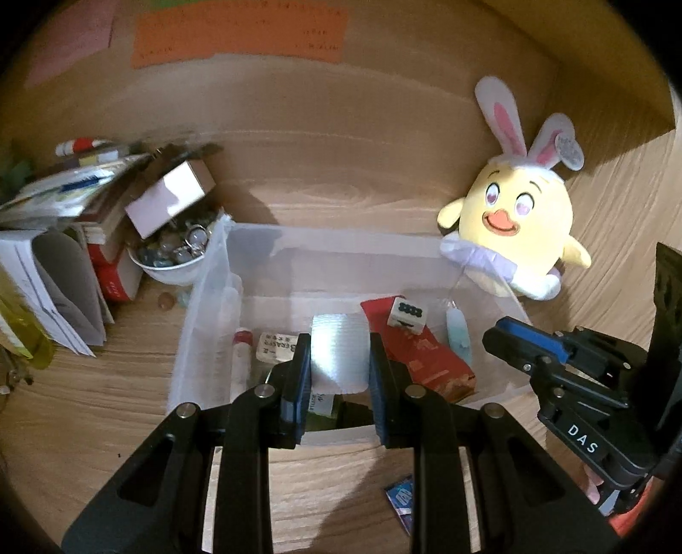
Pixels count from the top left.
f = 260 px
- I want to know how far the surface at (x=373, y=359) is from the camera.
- About 9.8 centimeters.
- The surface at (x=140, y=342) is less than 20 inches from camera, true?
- Yes
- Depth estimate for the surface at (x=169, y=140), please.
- It's 19.8 centimeters away.
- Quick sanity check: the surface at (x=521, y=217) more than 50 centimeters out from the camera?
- No
